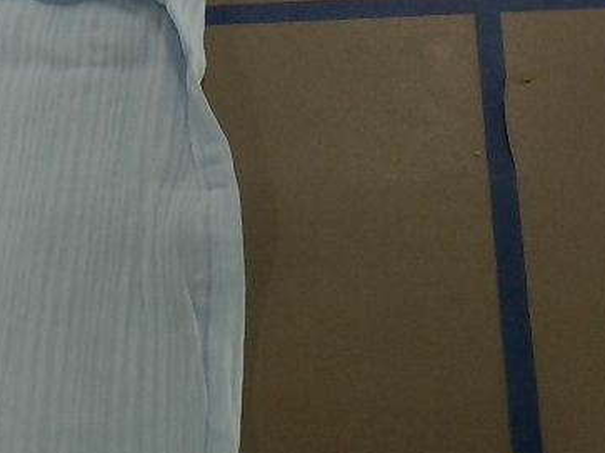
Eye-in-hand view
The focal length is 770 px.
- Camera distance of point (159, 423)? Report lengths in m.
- 0.258 m
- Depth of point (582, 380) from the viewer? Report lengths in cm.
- 26.2 cm
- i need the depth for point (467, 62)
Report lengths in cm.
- 31.2 cm
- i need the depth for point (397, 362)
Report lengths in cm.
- 26.5 cm
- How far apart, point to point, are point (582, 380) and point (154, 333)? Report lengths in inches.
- 5.7 in
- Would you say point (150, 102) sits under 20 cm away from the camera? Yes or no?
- No
